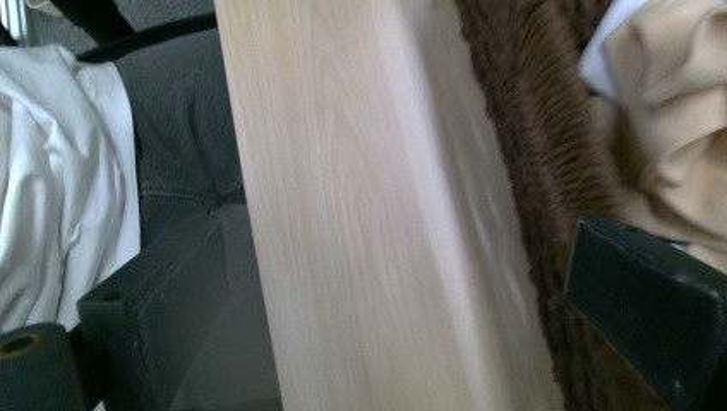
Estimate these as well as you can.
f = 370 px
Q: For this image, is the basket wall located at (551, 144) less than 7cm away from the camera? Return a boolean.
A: false
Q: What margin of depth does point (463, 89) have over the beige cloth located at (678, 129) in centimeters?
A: approx. 6.7cm
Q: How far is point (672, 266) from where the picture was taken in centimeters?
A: approx. 6.5cm
